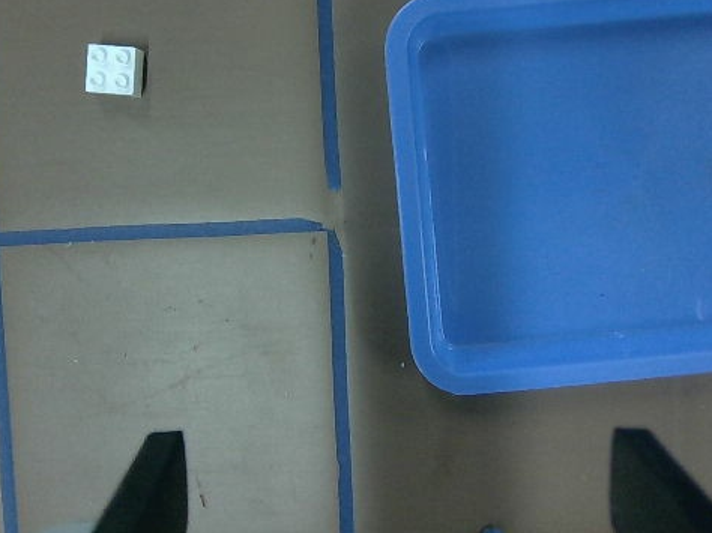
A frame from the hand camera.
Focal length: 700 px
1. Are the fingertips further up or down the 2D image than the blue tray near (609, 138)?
down
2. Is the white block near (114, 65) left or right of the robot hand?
left
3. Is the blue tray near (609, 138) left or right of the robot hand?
right
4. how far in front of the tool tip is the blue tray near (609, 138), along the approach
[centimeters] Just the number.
33.2
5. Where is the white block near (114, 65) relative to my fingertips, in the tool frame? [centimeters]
17.0 to the left, 10.4 up, 31.6 forward
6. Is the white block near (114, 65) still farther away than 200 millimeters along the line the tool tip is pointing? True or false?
true
